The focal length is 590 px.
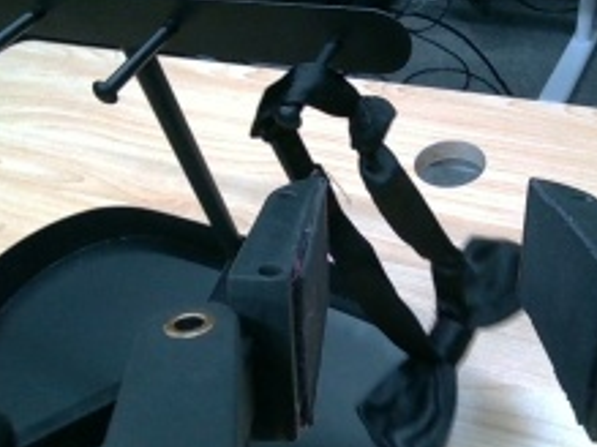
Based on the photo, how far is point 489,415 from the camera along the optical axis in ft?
0.906

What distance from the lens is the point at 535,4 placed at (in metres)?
1.747

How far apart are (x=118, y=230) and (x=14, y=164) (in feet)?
0.559

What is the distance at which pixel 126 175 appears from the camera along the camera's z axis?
0.482 meters

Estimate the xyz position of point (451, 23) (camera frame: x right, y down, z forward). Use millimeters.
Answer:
(471, -619, 1767)

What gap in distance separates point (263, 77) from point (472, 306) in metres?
0.365

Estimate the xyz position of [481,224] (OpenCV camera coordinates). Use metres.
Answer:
(0.114, 0.001, 0.359)

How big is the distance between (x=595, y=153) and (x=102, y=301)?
1.098 ft

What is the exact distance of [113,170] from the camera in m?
0.492

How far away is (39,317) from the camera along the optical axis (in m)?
0.394

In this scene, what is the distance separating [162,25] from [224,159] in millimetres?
244

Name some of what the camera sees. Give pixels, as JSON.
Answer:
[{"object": "knotted black fabric strip", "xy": [402, 235]}]

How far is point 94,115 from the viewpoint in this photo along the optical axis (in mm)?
561

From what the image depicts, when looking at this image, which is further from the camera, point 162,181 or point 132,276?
point 162,181

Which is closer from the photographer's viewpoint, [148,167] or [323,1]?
[148,167]

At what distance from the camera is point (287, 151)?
18.5 centimetres

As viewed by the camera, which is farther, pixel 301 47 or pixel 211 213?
pixel 211 213

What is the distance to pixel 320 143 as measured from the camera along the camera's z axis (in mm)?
454
